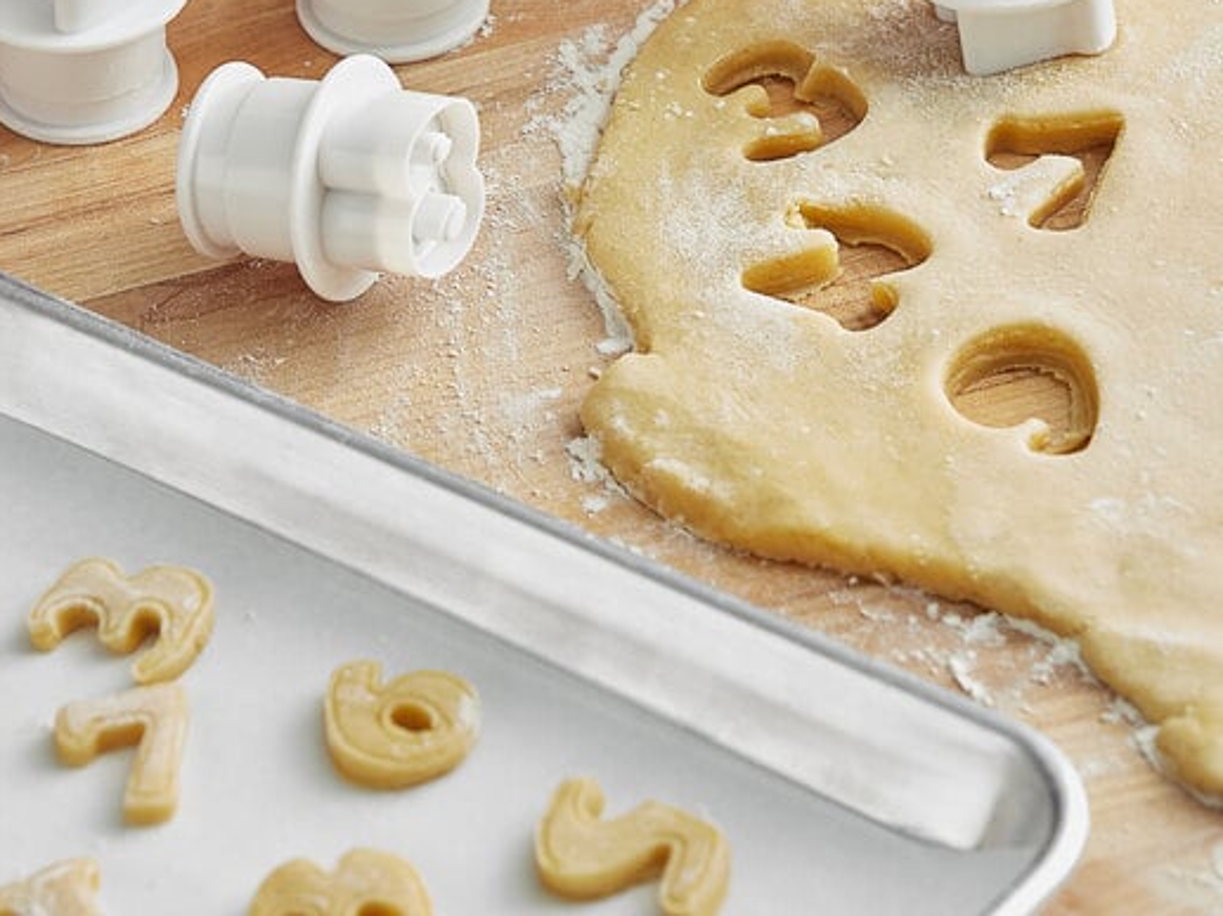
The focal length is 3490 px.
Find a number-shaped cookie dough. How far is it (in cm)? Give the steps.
Pixel: (131, 614)
Edge pixels: (36, 602), (211, 623)
Size in pixels = sqrt((211 - 36)^2 + (623 - 602)^2) = 176 px
Real size ≈ 3.3 cm
Distance = focal length * real size / size in pixels = 3490 * 3.3 / 176 = 65.4 cm
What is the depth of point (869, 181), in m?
0.722
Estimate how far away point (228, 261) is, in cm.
72.5
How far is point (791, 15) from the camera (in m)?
0.764
